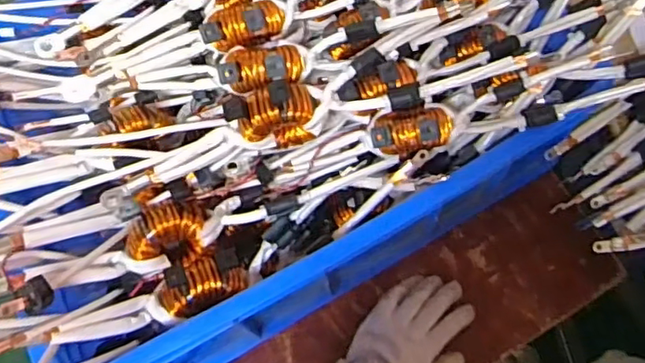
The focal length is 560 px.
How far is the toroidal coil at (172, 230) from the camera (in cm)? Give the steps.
Edges: (127, 233), (204, 226)
Real size ≈ 7.5 cm
Apparent size = √((204 - 127)² + (233 - 226)²) = 77 px
Depth = focal length · real size / apparent size = 560 · 7.5 / 77 = 54.5 cm
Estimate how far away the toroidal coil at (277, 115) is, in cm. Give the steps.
Edges: (227, 120), (312, 93)
Real size ≈ 8.5 cm
Apparent size = √((312 - 227)² + (120 - 93)²) = 89 px
Depth = focal length · real size / apparent size = 560 · 8.5 / 89 = 53.5 cm
